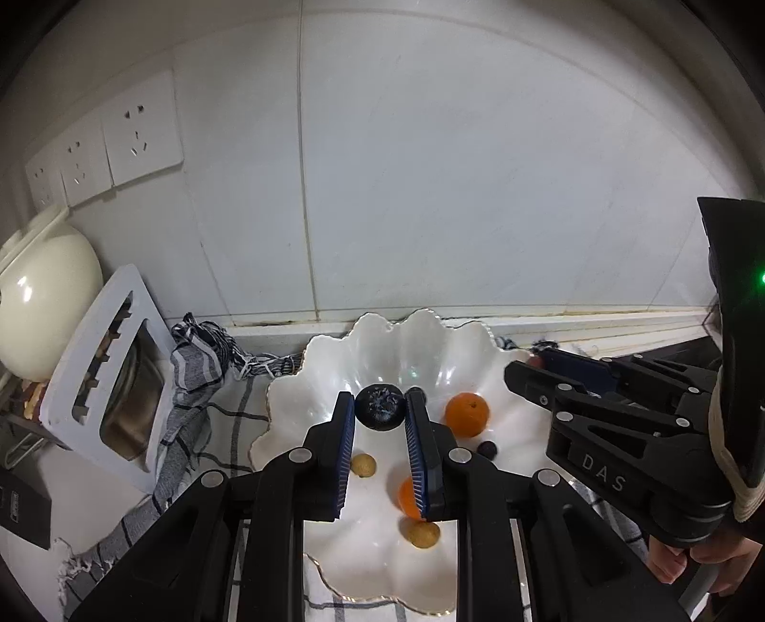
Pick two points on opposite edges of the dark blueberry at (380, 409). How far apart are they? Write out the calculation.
Real size ≈ 2.0 cm
Endpoints: (380, 383), (380, 431)
Apparent size = 431 − 383 = 48 px
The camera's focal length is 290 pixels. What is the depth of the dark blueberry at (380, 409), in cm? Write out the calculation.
Distance from the camera = focal length × real size / apparent size = 290 × 2.0 / 48 = 12.1 cm
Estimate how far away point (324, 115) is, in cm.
18.1
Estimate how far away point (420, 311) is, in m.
0.315
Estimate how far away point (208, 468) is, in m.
0.227
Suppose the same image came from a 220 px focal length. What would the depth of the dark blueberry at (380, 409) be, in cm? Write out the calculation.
Distance from the camera = focal length × real size / apparent size = 220 × 2.0 / 48 = 9.2 cm
